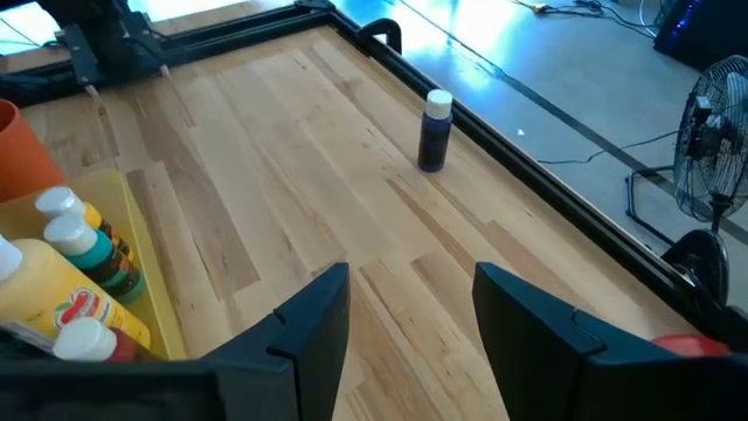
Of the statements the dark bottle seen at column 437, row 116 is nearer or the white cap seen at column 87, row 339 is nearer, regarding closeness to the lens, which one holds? The white cap is nearer.
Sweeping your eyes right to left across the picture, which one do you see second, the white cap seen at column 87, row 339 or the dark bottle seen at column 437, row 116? The white cap.
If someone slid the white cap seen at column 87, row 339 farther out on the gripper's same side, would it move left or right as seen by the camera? Left.
